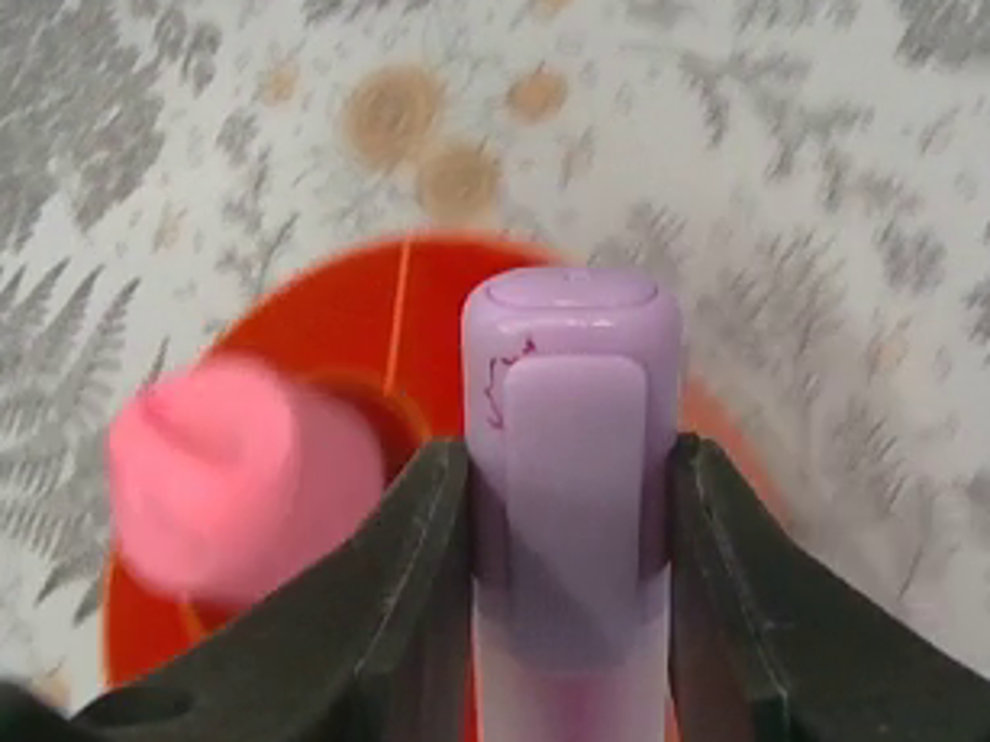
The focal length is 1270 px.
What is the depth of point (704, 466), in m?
0.131
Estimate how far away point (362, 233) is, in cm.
42.0
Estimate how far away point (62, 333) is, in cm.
45.6
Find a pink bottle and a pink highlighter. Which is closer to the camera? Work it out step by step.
Pink bottle: at (246, 472), depth: about 21.5 cm
Pink highlighter: at (569, 343), depth: about 13.2 cm
Compare the depths: 13.2 < 21.5
Closer: pink highlighter
